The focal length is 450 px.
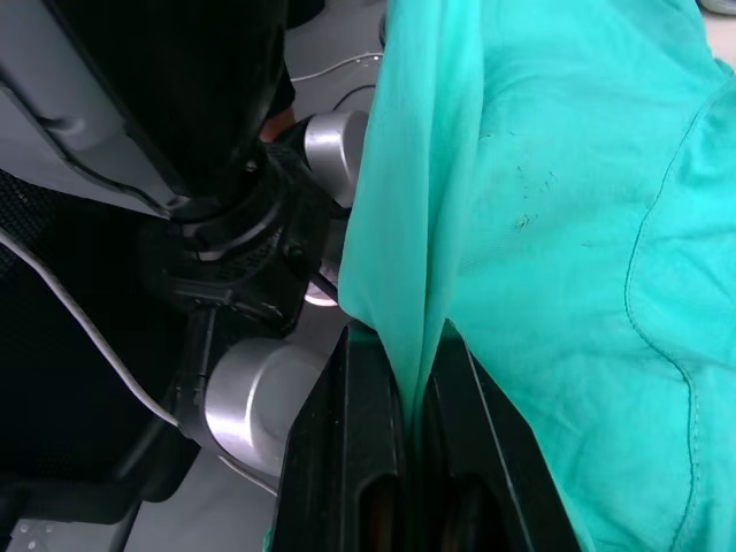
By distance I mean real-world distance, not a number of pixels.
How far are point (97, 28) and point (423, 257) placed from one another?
8.5 cm

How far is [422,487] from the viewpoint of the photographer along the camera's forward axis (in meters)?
0.07

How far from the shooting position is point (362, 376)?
0.07m

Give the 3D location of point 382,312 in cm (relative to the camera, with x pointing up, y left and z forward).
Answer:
(-0.6, -0.3, 7.4)

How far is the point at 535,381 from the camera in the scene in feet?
0.34

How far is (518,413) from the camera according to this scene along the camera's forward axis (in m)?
0.07

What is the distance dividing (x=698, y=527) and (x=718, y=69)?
0.20m

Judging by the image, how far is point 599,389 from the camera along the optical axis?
10.2cm

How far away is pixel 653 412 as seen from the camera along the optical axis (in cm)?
10.0

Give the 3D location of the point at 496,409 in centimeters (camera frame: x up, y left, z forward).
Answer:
(-2.0, -1.9, 6.5)

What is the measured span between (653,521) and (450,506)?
61mm

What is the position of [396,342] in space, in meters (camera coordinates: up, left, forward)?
(-0.011, -0.005, 0.070)

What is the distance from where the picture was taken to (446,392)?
65 millimetres

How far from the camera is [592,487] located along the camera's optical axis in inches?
3.72

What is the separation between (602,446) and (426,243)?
0.07 m

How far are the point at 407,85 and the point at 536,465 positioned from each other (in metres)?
0.06

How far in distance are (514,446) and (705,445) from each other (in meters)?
0.07

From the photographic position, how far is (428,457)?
6.5 centimetres
